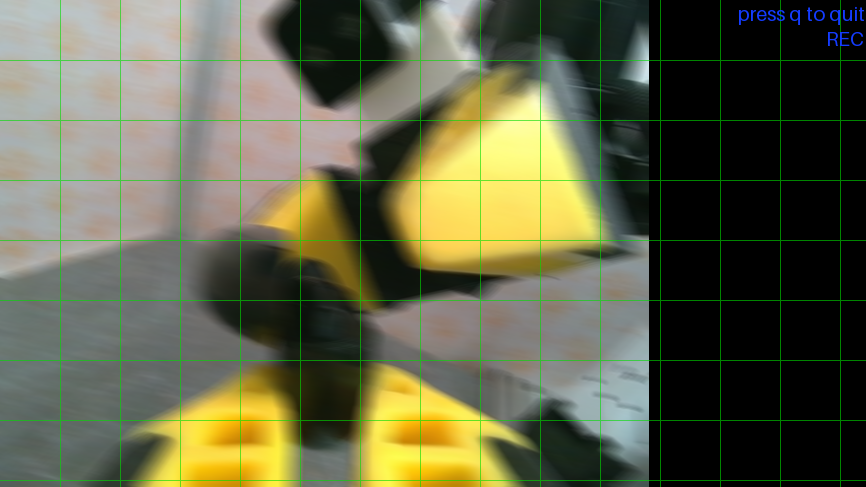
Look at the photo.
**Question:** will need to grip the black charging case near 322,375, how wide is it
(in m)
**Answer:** About 0.019 m

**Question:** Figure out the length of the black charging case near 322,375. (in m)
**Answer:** About 0.037 m

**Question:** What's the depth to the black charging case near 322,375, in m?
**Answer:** About 0.073 m

